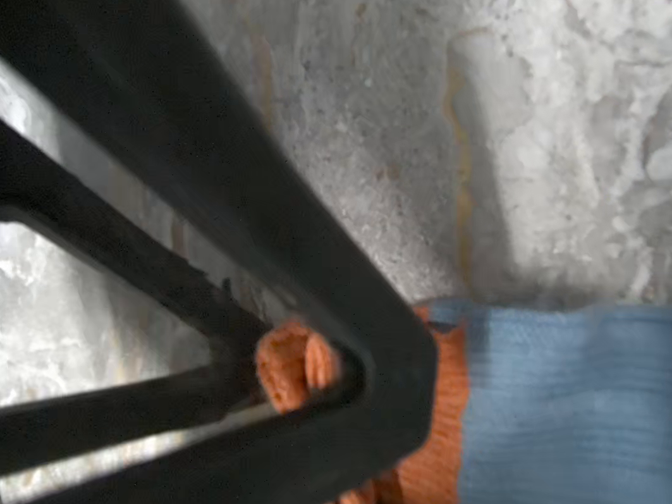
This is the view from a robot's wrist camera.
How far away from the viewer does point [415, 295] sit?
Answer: 0.093 m.
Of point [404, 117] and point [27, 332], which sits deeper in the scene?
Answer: It's point [27, 332].
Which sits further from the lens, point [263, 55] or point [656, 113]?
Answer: Point [263, 55] is further.
